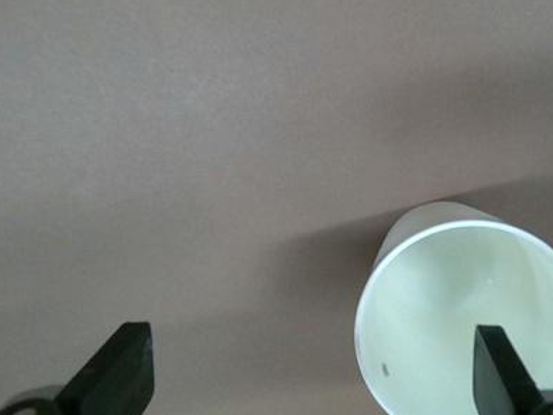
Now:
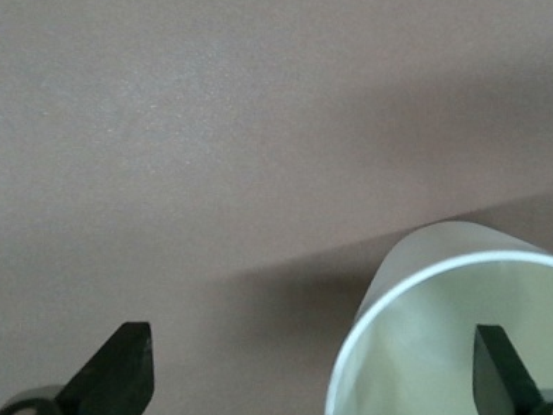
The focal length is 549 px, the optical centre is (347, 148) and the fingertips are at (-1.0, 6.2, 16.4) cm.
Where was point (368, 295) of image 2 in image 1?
[382, 253]
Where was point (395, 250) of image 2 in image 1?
[399, 222]
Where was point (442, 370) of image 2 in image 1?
[432, 314]
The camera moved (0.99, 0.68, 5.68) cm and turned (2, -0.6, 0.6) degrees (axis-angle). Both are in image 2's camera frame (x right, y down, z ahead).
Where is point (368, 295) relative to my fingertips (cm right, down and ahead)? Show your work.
In image 1: (382, 253)
Lens distortion: small
Corrected for the turn = (382, 253) rotated by (-2, 0.6, -0.6) degrees = (389, 273)
Disparity in y = 273 − 295 = -22 px
Pixels from centre = 273 − 148 = 125 px
Depth = (focal length × move down − pixels from centre × move ahead) ÷ disparity = (549 × 0.68 − 125 × 5.68) ÷ (-22) = (373.32 − 710) ÷ (-22) = -336.68 ÷ (-22) = 15.3 cm
Right of the camera = (x − centre x) × depth ÷ focal length = (368 − 347) × 15.3 ÷ 549 = 0.6 cm
Down from the camera = (y − centre y) × depth ÷ focal length = (295 − 148) × 15.3 ÷ 549 = 4.1 cm
Offset = (right, down, depth) − fingertips = (0.6, 4.1, 15.3) − (-1.0, 6.2, 16.4) = (1.6, -2.1, -1.1) cm
Would the fingertips close on that exact spot? no
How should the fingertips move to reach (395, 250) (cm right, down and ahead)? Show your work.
In image 1: (399, 222)
Lens distortion: small, but the parallax is too slight for a reliable depth
Depth ≈ 18.4 cm
Right of the camera = (x − centre x) × depth ÷ focal length = (395 − 347) × 18.4 ÷ 549 = 1.6 cm
Down from the camera = (y − centre y) × depth ÷ focal length = (250 − 148) × 18.4 ÷ 549 = 3.4 cm
Offset = (right, down, depth) − fingertips = (1.6, 3.4, 18.4) − (-1.0, 6.2, 16.4) = (2.6, -2.8, 2.0) cm
Would the fingertips close on that exact spot? no
